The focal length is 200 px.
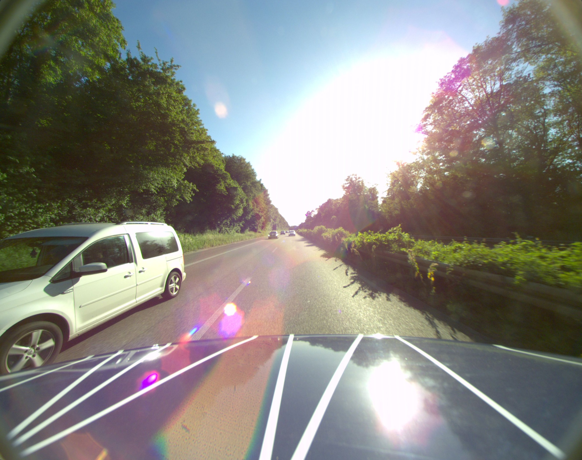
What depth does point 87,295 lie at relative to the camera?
2861 mm

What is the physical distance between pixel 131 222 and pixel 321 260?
1354 cm

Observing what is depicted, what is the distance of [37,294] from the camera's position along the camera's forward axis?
2.44 metres

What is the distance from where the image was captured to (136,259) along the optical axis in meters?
3.85

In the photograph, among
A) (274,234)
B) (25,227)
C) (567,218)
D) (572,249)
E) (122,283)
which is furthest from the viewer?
(274,234)

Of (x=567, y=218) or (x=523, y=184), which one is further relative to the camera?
(x=523, y=184)

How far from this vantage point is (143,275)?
395 cm

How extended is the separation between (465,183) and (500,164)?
4867 millimetres

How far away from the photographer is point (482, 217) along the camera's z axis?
67.4ft

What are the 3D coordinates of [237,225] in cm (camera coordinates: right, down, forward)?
(-1088, -130, 4047)

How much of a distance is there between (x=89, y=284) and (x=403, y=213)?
40293mm

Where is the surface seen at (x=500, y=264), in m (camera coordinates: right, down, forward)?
(3.61, 0.55, 3.54)

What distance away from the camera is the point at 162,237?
4869mm

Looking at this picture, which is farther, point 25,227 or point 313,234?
point 313,234

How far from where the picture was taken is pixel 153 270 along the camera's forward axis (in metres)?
4.24

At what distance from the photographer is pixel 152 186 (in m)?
15.1

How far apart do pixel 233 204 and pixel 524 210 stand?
105 ft

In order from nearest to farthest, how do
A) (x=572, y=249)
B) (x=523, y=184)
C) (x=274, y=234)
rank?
1. (x=572, y=249)
2. (x=523, y=184)
3. (x=274, y=234)

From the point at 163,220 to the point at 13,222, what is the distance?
10.2 m

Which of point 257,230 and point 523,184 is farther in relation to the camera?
point 257,230

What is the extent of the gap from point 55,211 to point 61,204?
0.68m

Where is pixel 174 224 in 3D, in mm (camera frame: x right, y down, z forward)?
(-12437, -840, 21655)

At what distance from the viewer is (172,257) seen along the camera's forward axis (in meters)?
4.96
